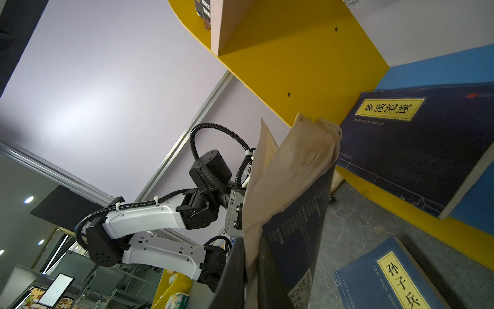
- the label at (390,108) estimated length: 86mm
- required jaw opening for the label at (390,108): 32mm
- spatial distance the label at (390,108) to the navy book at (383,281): 244mm
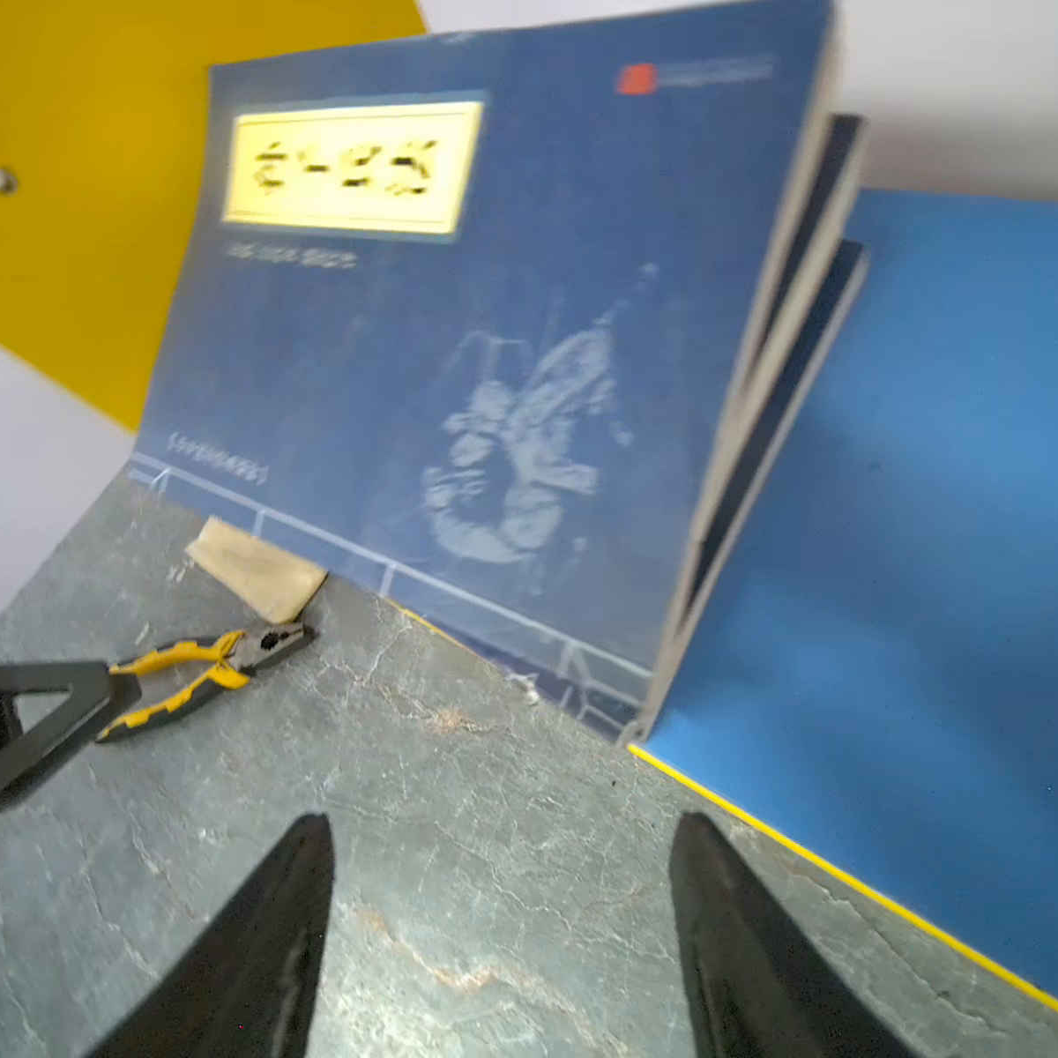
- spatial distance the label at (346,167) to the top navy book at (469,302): 62mm
